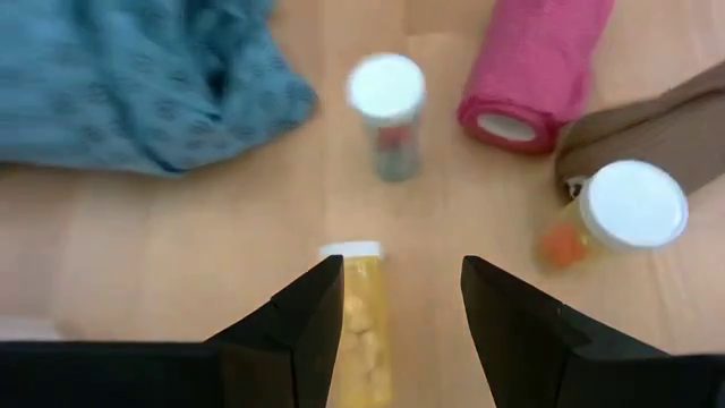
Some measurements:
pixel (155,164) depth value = 19.5 cm.
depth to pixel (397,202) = 20.0 cm.
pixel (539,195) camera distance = 19.0 cm.
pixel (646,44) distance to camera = 21.1 cm.
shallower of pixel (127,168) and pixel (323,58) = Pixel (127,168).
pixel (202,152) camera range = 19.8 cm.
